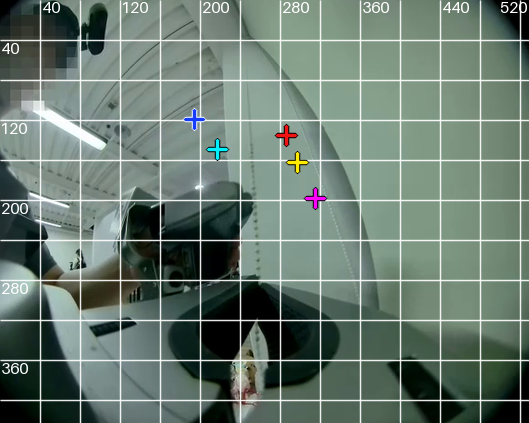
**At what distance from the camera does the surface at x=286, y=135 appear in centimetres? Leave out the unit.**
29.6

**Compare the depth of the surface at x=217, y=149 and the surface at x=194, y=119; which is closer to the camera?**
surface at x=194, y=119

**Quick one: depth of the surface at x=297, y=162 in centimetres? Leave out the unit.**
27.5

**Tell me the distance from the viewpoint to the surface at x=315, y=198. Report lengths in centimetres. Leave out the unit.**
25.0

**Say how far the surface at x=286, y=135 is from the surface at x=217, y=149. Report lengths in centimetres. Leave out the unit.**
172.5

